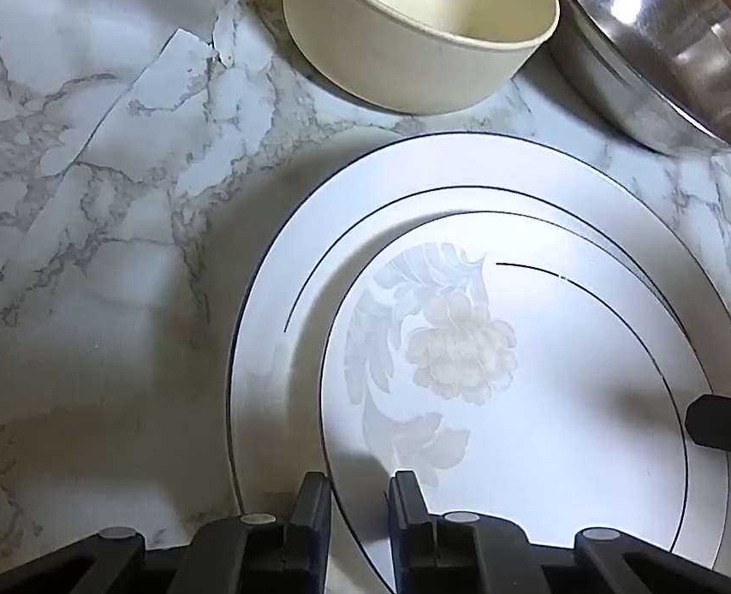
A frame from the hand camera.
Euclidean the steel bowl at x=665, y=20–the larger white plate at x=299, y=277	32.6 centimeters.
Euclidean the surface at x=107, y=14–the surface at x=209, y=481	18.9 centimeters.
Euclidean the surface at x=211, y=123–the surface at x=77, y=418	11.7 centimeters.
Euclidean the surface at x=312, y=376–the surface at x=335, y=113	12.1 centimeters.
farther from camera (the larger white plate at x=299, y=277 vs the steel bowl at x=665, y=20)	The steel bowl.
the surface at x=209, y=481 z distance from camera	17.4 centimeters.
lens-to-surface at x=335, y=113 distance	24.7 centimeters.
